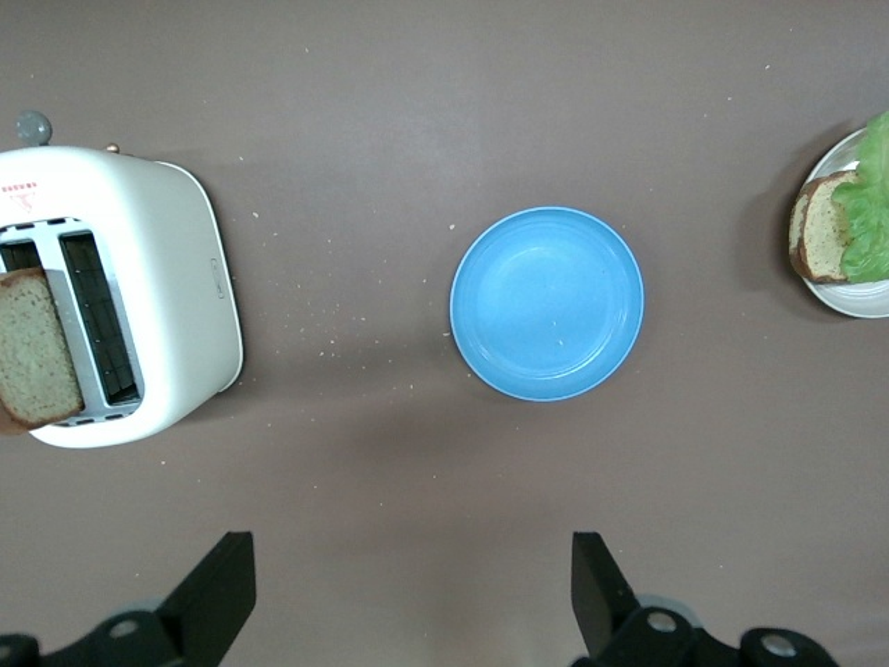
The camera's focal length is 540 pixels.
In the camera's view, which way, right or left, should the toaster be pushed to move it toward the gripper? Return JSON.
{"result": "right"}

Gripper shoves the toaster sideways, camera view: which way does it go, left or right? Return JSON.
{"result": "left"}

